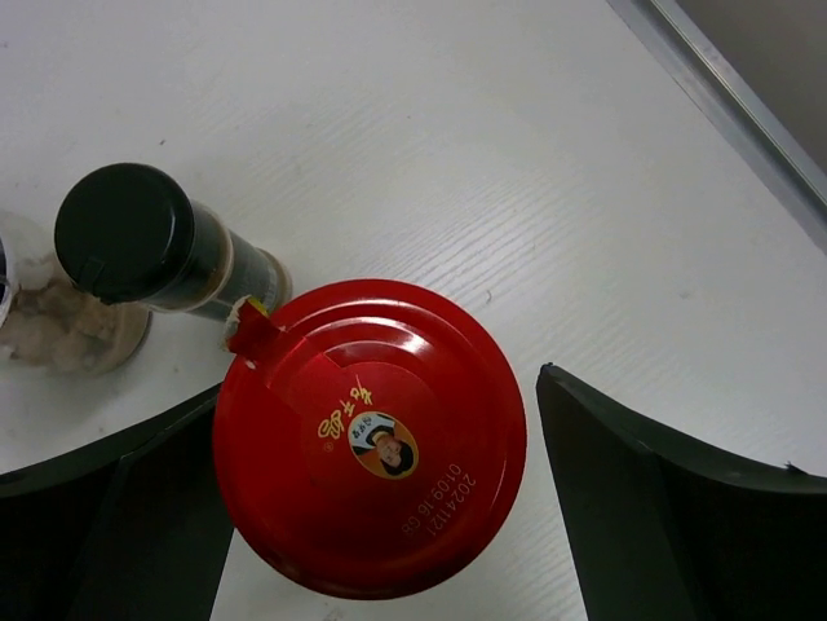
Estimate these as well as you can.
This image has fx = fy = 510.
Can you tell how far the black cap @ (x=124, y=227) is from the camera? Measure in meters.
0.144 m
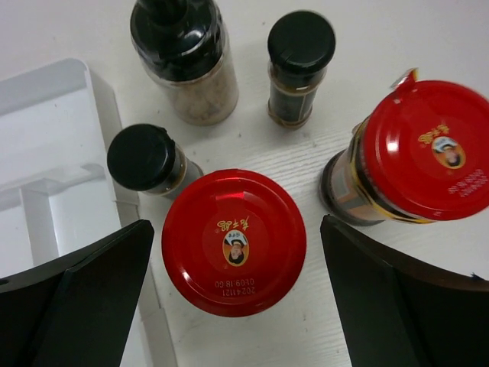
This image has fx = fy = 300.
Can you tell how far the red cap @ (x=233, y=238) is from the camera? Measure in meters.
0.134 m
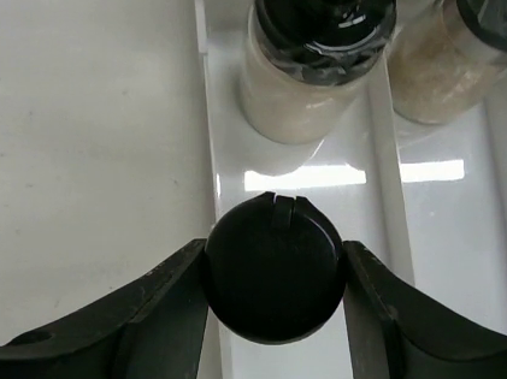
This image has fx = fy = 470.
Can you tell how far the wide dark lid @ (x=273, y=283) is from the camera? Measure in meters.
0.129 m
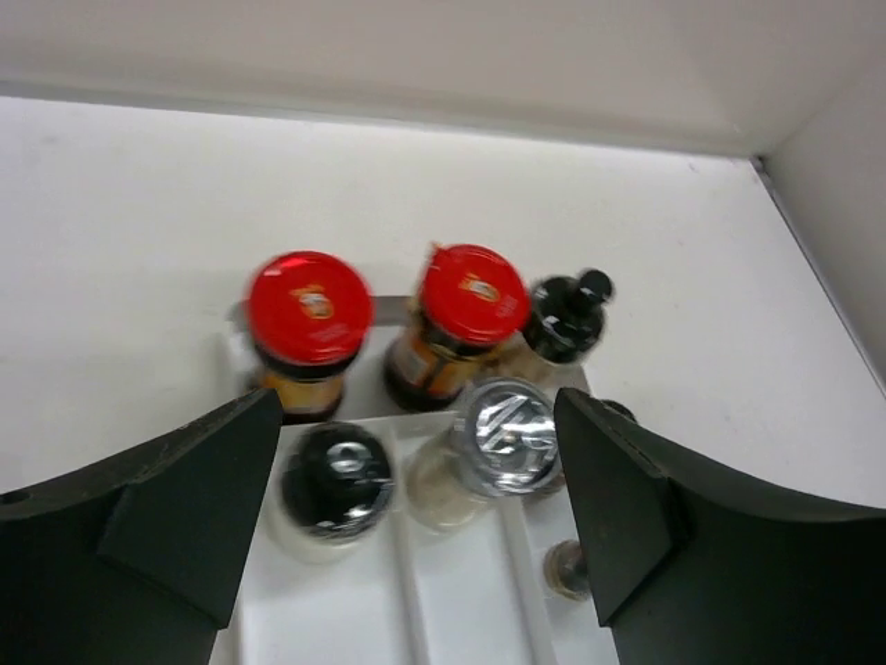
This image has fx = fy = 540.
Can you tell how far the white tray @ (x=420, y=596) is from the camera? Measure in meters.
0.352 m
